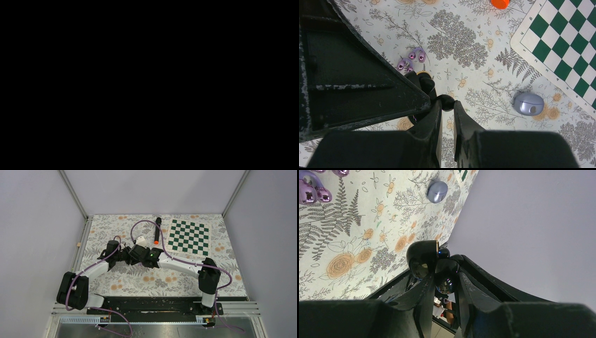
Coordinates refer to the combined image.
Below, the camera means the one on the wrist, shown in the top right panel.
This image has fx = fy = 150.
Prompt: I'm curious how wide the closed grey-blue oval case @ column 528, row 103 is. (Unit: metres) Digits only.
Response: 0.061

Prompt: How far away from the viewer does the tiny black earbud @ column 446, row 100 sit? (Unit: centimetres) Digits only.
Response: 14.8

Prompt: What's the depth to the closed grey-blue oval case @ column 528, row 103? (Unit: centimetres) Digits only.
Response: 30.3

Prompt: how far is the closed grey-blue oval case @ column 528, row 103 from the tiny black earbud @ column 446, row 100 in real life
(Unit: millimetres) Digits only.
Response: 226

